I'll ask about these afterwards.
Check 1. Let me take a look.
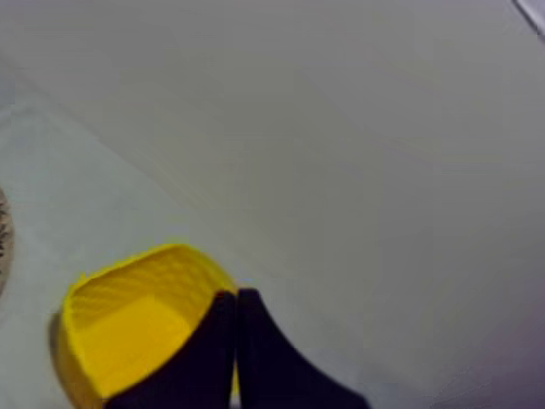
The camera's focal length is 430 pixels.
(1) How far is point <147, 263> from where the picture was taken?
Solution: 45.8 centimetres
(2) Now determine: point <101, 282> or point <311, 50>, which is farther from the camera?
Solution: point <311, 50>
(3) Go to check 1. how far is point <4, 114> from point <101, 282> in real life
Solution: 33.1 centimetres
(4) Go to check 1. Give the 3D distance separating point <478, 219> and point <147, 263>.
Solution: 44.7 centimetres
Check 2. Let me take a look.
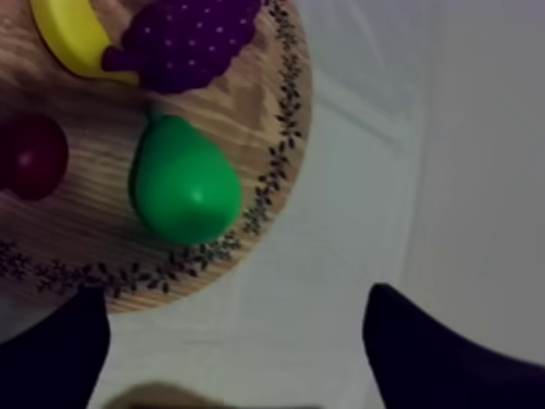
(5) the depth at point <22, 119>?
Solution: 18.5 centimetres
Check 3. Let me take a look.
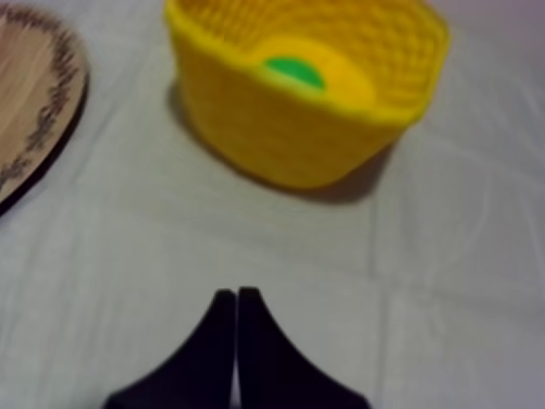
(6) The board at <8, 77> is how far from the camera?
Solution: 30.5 centimetres
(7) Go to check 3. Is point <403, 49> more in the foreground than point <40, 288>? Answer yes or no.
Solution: no
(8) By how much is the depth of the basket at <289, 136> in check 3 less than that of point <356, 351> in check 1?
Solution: 45.2 centimetres
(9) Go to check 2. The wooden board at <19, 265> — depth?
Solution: 21.0 centimetres
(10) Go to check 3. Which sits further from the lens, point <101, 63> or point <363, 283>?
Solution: point <101, 63>
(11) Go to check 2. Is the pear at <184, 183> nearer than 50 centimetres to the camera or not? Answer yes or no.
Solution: yes
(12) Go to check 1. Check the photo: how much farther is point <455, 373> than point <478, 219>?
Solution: 14.9 centimetres
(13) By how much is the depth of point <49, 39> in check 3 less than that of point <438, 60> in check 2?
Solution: 13.9 centimetres
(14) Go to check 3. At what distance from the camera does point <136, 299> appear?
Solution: 24.4 centimetres
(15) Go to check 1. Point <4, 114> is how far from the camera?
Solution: 52.4 centimetres
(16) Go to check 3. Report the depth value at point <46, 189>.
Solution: 26.6 centimetres
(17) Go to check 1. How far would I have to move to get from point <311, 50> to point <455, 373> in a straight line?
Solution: 62.5 centimetres
